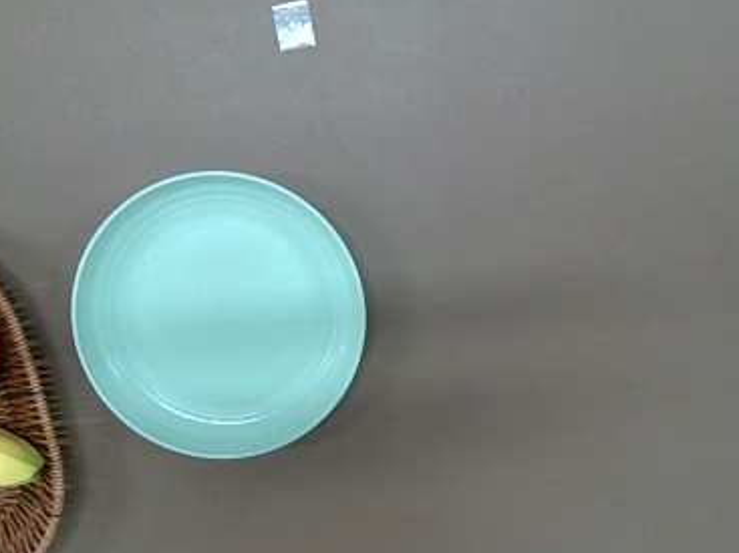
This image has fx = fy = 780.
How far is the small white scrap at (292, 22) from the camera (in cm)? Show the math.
True size: about 3.1 cm
Endpoints: (289, 2), (298, 49)
Size in pixels = sqrt((298 - 289)^2 + (49 - 2)^2) = 48 px
Depth = focal length * true size / size in pixels = 780 * 3.1 / 48 = 50.4 cm
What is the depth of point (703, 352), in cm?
55.0
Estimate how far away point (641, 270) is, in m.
0.539
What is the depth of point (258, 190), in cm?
51.7
